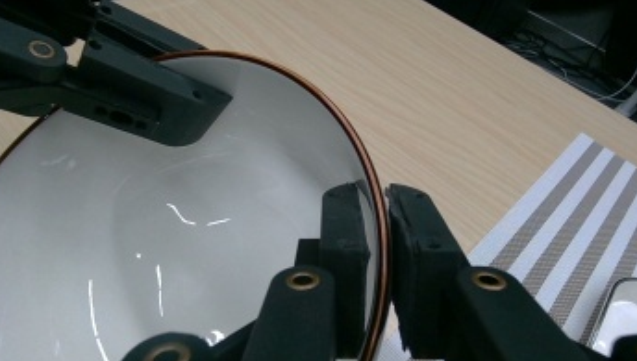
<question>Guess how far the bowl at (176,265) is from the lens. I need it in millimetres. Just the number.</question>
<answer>145</answer>
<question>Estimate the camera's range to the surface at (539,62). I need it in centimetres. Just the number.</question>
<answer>193</answer>
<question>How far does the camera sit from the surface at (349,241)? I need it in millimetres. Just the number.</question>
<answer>71</answer>
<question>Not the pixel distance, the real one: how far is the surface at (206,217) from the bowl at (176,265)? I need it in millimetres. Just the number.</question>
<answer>22</answer>
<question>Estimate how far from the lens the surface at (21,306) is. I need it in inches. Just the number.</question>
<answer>4</answer>
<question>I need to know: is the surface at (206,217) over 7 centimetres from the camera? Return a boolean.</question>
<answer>true</answer>
